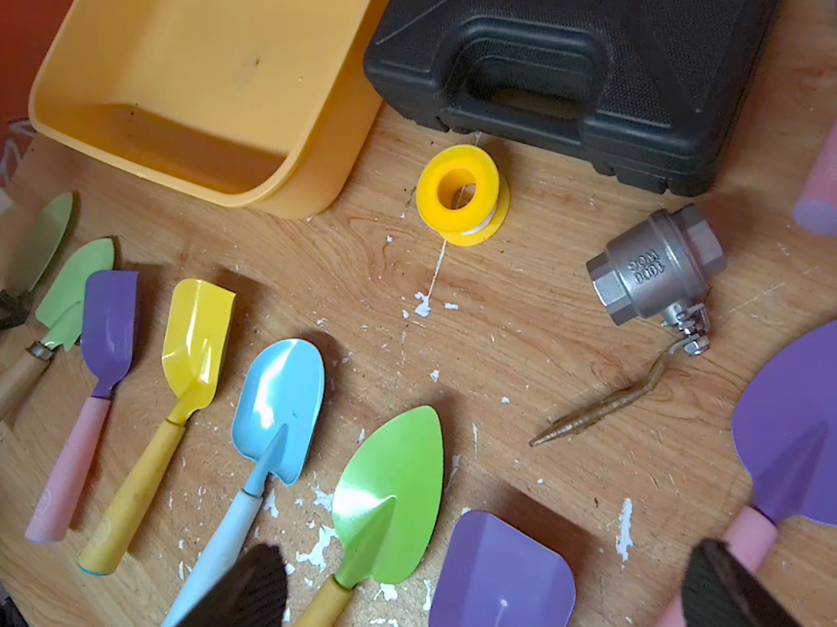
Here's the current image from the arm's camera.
How close are the fingertips to the purple shovel at pixel column 503, row 598, distance-wise? Give it in cm. Return JSON.
Answer: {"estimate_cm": 21.9}
How close are the fingertips to the yellow shovel at pixel column 199, row 304, distance-wise? Give it in cm. Return JSON.
Answer: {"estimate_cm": 38.7}
